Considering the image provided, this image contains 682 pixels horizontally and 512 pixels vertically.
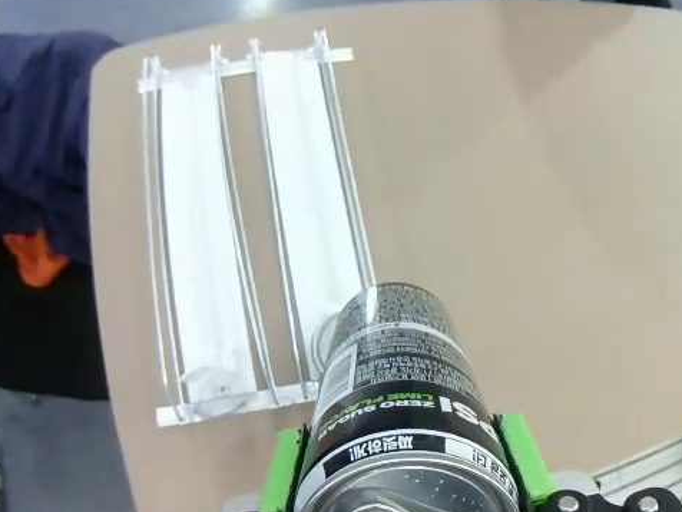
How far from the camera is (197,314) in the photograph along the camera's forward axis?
0.484 metres

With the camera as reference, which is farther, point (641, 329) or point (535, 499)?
point (641, 329)

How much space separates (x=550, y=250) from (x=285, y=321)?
293 mm

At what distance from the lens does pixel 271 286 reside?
0.500 meters

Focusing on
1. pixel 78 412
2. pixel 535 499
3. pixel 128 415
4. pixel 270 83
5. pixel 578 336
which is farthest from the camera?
pixel 78 412

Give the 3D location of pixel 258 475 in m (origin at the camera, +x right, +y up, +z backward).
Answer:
(-0.081, -0.204, -0.453)

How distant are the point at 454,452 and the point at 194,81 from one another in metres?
0.551

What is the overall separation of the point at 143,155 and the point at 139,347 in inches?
8.07

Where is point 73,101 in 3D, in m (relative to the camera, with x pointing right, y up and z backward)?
(-0.447, 0.263, -0.765)

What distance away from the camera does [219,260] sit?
1.643 feet

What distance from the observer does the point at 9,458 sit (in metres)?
1.250

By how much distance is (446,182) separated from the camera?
544mm

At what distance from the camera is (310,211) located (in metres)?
0.520

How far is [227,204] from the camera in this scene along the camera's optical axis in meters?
0.519

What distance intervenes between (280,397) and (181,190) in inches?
9.21

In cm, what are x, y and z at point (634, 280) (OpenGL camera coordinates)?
(33.5, -2.3, -52.9)

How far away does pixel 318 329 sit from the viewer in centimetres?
48.6

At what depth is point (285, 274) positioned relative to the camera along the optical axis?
503mm

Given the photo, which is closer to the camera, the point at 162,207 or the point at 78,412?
the point at 162,207

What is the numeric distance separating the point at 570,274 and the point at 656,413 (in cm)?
19.2

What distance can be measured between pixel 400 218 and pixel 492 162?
0.419ft

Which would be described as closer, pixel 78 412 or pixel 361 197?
pixel 361 197

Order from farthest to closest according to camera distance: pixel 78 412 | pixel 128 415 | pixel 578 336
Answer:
pixel 78 412, pixel 578 336, pixel 128 415
